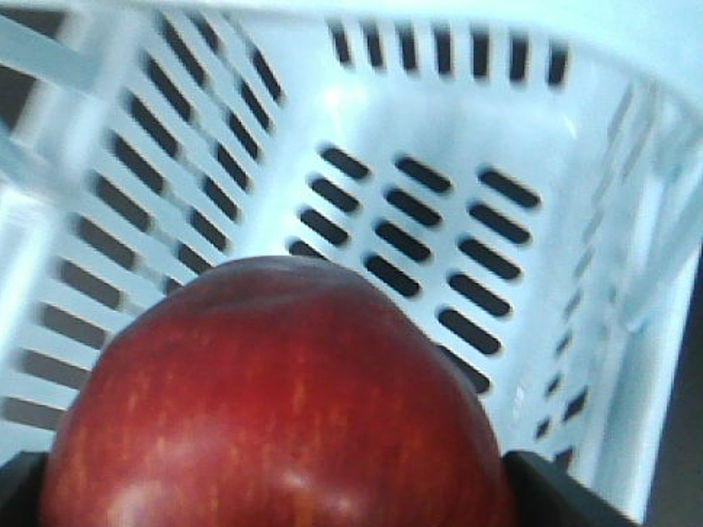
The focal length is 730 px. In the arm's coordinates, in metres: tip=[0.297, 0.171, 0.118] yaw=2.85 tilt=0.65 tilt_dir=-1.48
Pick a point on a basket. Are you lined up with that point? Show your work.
Basket: at (520, 166)
Spot straight below the gripper: (284, 506)
Error right in the image ≈ 0.056 m
Error up in the image ≈ 0.155 m
Image right, in the arm's axes = (cos(yaw), sin(yaw)) = (cos(2.85), sin(2.85)) = (-0.958, 0.287)
Image up, in the arm's axes = (-sin(yaw), cos(yaw)) = (-0.287, -0.958)
Move = error right * image right + error up * image up = 0.056 * (-0.958, 0.287) + 0.155 * (-0.287, -0.958) = (-0.098, -0.132) m
Goal = tip + move = (0.297, 0.171) + (-0.098, -0.132) = (0.199, 0.039) m
Distance to move = sqrt((-0.098)^2 + (-0.132)^2) = 0.164 m
Lined up (within 0.02 m)? 0.164 >= 0.02, so no
